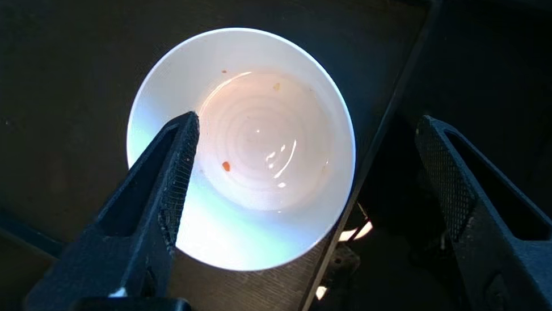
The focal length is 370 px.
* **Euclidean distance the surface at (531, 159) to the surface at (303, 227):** 13.5 cm
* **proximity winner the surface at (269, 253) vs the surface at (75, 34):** the surface at (269, 253)
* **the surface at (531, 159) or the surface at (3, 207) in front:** the surface at (531, 159)
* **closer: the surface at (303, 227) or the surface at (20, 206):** the surface at (303, 227)
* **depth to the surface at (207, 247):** 21.7 cm
